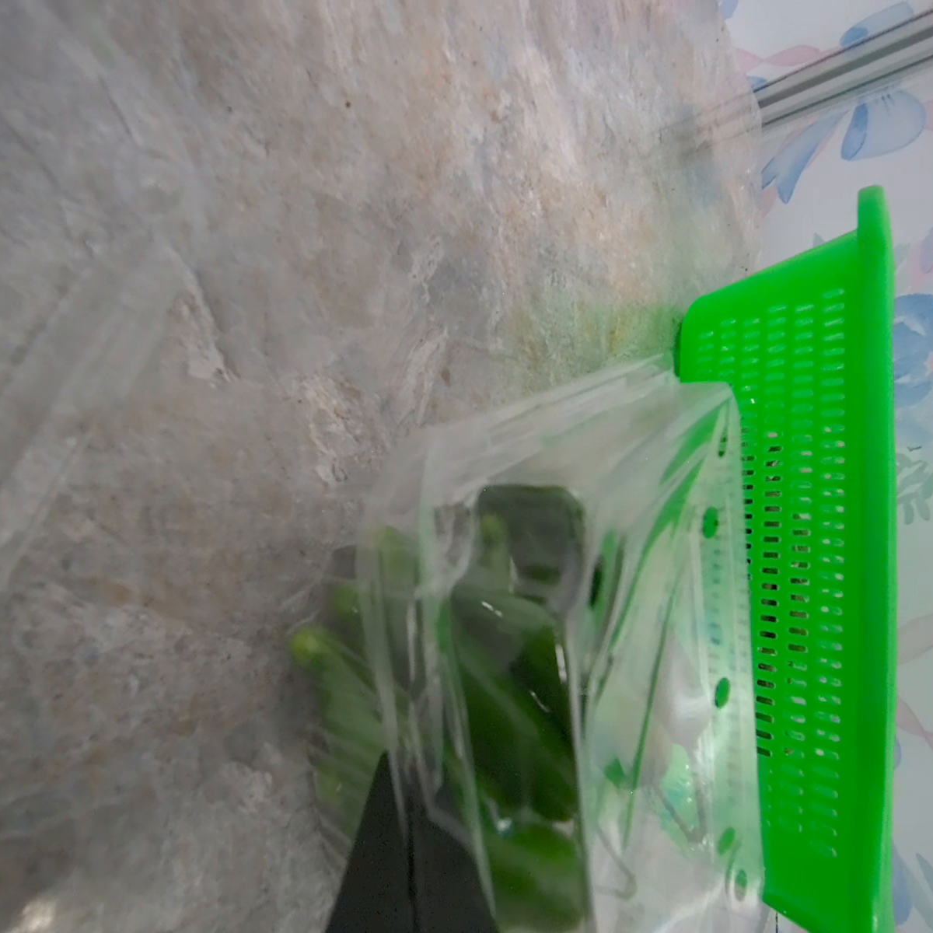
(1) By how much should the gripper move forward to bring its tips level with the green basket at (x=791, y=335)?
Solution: 201 mm.
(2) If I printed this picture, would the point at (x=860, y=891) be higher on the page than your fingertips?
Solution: No.
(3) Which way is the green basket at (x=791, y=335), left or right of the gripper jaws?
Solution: Confirmed: right.
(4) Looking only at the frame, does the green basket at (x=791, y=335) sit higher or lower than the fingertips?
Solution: In the frame, the green basket at (x=791, y=335) appears higher than the fingertips.
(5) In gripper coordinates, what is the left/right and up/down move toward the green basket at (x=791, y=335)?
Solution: Move the gripper 192 mm to the right and 28 mm up.
